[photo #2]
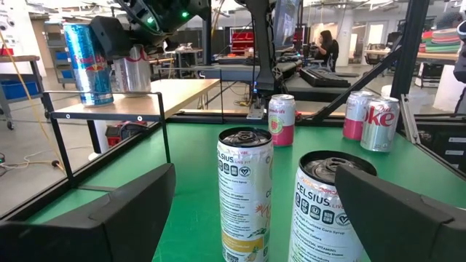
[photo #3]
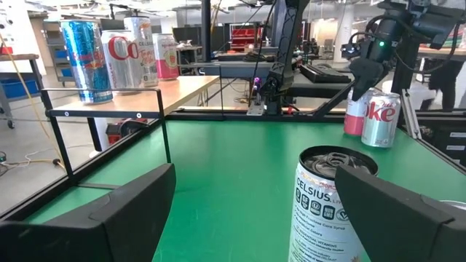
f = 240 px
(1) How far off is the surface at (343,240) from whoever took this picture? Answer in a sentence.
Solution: The distance from the camera to the surface at (343,240) comes out to 159 millimetres.
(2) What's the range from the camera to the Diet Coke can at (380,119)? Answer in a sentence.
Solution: The Diet Coke can at (380,119) sits 523 millimetres from the camera.
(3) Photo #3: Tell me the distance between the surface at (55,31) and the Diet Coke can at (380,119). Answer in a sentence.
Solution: Measured in 3D, the distance from the surface at (55,31) to the Diet Coke can at (380,119) is 6135 millimetres.
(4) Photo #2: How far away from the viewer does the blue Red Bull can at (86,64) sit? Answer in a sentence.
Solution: The distance from the camera to the blue Red Bull can at (86,64) is 381 millimetres.
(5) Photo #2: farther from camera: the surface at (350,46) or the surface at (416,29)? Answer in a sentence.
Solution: Seen from the camera, of the surface at (350,46) and the surface at (416,29) the further one is the surface at (350,46).
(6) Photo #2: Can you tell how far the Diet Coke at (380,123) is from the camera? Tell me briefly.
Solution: The Diet Coke at (380,123) sits 523 millimetres from the camera.
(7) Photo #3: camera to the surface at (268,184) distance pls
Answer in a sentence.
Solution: The estimated depth of the surface at (268,184) from the camera is 421 millimetres.
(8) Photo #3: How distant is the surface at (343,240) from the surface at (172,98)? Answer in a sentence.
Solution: The surface at (343,240) lies at a distance from the surface at (172,98) of about 352 millimetres.
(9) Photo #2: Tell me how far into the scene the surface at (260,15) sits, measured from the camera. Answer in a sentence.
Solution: From the lens, the surface at (260,15) is about 612 millimetres away.
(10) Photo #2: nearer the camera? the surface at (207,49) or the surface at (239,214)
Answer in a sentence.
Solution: In the depth comparison of the surface at (207,49) and the surface at (239,214), the closer one is the surface at (239,214).
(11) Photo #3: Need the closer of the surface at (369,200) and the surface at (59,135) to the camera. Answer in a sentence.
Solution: For the surface at (369,200) versus the surface at (59,135), closer to the camera is the surface at (369,200).
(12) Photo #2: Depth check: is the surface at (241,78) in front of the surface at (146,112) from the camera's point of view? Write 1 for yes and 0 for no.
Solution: 0
